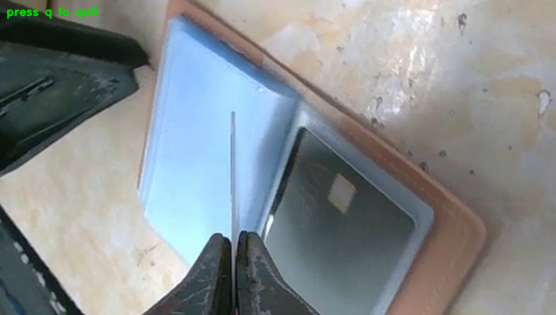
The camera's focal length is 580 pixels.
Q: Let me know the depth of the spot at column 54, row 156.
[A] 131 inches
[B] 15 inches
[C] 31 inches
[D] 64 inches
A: [B] 15 inches
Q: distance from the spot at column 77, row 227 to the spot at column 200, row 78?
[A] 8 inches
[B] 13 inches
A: [A] 8 inches
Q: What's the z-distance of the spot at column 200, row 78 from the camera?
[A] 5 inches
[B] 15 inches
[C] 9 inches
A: [C] 9 inches
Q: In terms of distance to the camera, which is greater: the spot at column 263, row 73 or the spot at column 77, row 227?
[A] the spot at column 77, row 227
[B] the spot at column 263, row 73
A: [A] the spot at column 77, row 227
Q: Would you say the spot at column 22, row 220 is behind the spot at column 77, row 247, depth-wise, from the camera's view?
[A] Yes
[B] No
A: [A] Yes
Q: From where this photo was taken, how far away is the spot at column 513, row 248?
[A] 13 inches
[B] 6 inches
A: [B] 6 inches
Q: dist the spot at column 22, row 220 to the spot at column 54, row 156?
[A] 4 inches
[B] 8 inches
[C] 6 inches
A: [A] 4 inches
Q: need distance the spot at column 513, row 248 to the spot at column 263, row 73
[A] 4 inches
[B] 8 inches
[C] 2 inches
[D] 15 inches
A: [A] 4 inches
